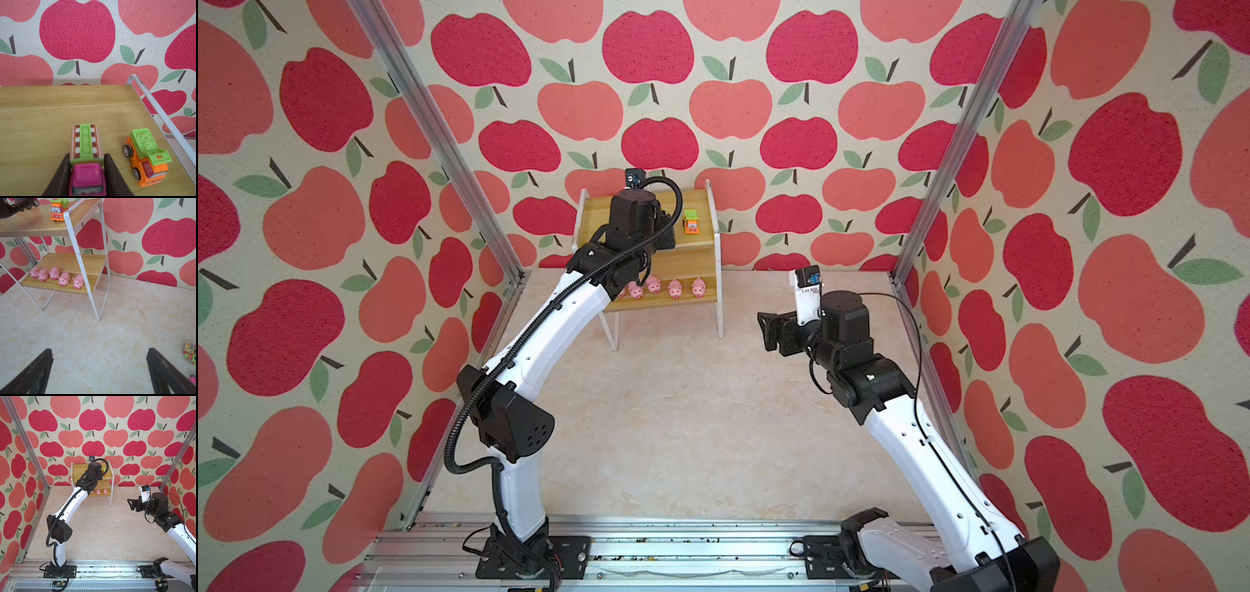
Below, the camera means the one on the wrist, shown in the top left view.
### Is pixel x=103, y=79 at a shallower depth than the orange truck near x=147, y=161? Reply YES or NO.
NO

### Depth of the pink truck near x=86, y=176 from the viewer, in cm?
7.2 centimeters

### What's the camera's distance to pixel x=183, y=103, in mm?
474 millimeters

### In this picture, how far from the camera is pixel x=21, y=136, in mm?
132 millimeters

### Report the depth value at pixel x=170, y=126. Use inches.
6.2 inches

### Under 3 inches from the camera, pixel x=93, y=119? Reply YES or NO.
NO

